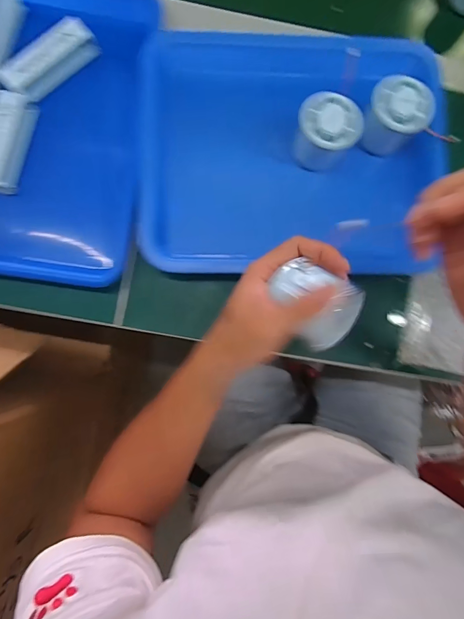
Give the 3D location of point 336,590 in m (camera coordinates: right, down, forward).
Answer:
(0.062, 0.168, 0.209)

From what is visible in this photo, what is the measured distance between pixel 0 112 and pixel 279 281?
0.343 meters

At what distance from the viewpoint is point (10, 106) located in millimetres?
361

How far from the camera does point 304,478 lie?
13.91 inches

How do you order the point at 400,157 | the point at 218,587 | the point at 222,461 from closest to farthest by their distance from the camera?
the point at 218,587 < the point at 400,157 < the point at 222,461

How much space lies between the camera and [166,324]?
0.398m

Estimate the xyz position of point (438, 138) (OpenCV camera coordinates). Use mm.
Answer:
(228, -189, 381)

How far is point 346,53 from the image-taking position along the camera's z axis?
14.09 inches

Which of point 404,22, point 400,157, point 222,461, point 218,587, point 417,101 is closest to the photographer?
point 218,587

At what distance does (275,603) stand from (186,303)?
0.277 metres

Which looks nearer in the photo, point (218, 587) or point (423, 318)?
point (218, 587)

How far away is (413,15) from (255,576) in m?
0.839

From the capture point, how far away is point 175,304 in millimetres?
399

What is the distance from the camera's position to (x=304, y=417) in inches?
20.36

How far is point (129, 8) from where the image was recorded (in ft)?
1.304

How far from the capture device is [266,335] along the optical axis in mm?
269

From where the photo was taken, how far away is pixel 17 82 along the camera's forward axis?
368 millimetres

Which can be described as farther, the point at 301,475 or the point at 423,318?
the point at 423,318

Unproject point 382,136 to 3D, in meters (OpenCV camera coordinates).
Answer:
(0.171, -0.197, 0.392)

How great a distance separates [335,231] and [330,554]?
1.119ft

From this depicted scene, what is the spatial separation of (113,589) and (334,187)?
0.433 meters

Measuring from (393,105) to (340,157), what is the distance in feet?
0.234

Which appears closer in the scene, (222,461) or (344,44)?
(344,44)
